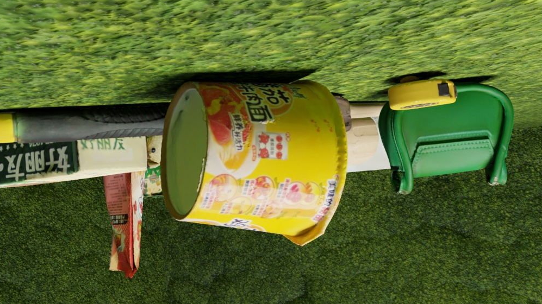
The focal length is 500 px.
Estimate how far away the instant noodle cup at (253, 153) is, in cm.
40.5
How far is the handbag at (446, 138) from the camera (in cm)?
55.6
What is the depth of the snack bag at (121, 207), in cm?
73.7
